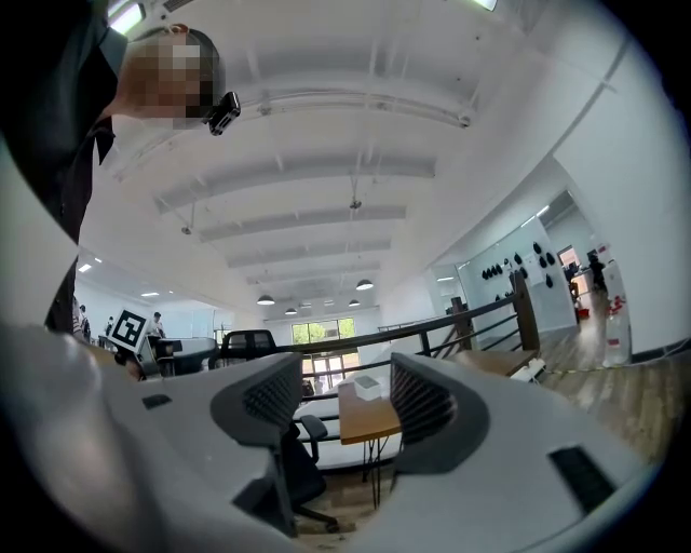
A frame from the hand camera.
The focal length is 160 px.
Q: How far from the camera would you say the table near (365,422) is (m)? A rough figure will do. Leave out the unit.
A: 0.5
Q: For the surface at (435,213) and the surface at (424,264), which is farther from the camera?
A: surface at (424,264)
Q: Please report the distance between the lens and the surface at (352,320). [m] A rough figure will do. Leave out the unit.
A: 7.5
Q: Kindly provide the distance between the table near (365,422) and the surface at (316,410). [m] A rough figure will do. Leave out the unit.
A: 2.2
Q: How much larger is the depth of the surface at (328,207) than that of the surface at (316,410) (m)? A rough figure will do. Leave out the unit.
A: 1.7
